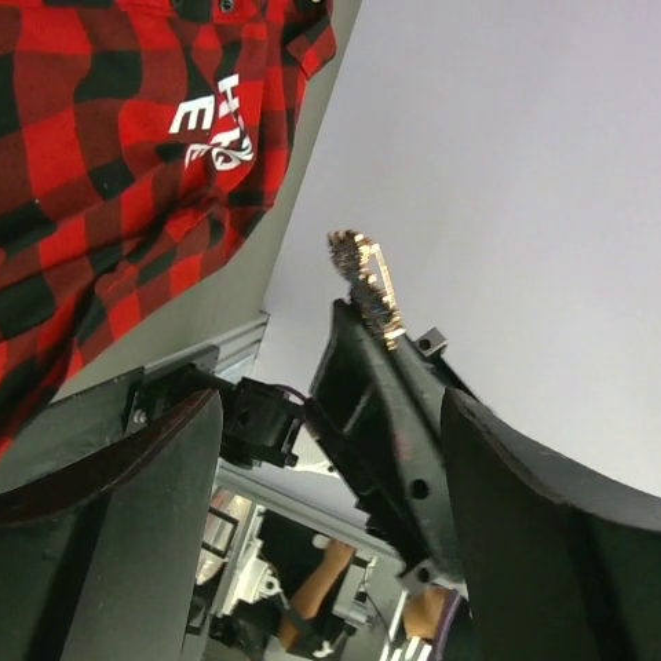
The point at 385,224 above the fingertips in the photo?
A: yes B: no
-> A
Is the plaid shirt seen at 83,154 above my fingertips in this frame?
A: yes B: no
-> A
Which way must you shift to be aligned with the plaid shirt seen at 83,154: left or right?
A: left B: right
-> A
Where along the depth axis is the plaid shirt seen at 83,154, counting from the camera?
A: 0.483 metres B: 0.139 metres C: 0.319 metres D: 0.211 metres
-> C
